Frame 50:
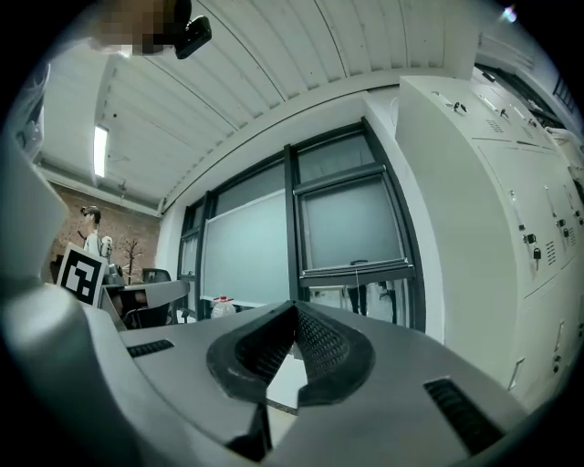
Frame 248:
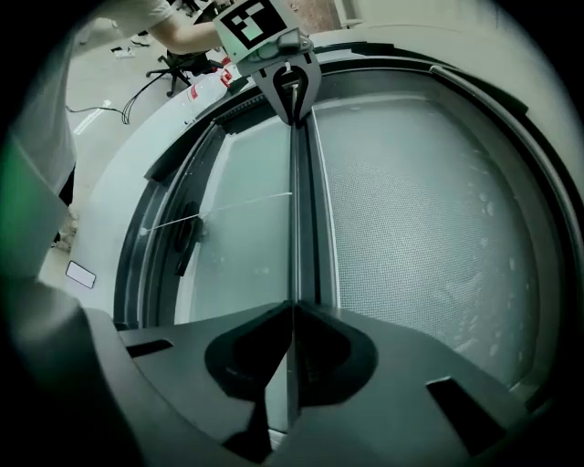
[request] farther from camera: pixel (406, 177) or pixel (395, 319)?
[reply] Pixel (406, 177) is the farther one.
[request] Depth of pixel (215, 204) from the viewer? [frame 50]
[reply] The camera is 2.16 m from pixel (215, 204).
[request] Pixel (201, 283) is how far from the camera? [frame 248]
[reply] About 0.24 m.
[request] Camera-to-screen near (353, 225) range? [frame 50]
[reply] 1.06 m, roughly.
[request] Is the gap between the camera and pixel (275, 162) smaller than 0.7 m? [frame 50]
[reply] no
